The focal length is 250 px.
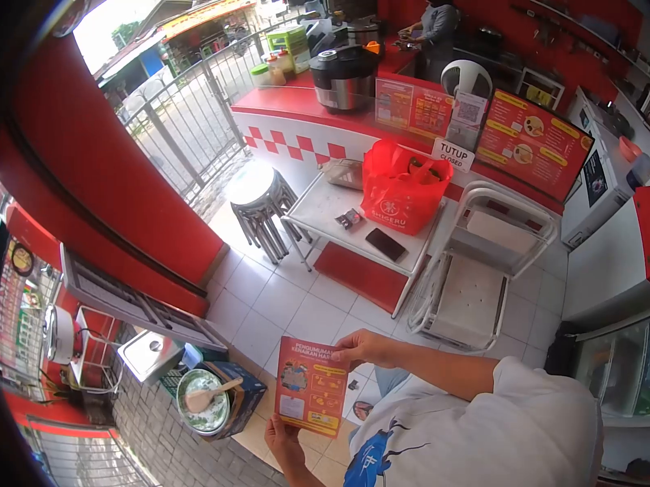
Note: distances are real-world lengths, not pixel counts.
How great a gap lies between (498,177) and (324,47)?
1.334m

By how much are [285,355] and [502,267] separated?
105.9cm

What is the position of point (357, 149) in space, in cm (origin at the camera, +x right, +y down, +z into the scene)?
(14.4, -44.8, 112.6)

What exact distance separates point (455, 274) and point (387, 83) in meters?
0.850

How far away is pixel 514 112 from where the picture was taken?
0.581 metres

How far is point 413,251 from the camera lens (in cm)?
92.7

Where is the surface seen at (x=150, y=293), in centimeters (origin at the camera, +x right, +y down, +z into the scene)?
(-119.1, 30.9, 135.3)

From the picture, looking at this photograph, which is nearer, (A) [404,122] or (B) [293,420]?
(B) [293,420]

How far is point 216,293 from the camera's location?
1790mm

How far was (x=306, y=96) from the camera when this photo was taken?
170.3cm

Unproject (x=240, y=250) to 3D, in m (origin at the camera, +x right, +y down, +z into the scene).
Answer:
(-0.676, 0.053, 1.923)

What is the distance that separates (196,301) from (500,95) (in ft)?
6.689

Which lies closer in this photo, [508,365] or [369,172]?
[508,365]

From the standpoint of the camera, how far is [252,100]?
185.8 centimetres

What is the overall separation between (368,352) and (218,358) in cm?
135.8

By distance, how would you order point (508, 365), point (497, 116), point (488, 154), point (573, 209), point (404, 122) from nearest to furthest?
1. point (508, 365)
2. point (497, 116)
3. point (488, 154)
4. point (404, 122)
5. point (573, 209)

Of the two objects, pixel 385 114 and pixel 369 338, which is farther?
pixel 385 114

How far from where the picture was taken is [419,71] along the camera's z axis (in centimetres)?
183.4

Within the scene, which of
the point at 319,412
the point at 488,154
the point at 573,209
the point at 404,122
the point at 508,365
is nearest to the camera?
the point at 508,365

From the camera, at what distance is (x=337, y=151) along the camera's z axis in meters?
1.207

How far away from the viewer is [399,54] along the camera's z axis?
5.668 feet

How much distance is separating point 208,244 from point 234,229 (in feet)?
1.458

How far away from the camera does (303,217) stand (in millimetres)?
1089
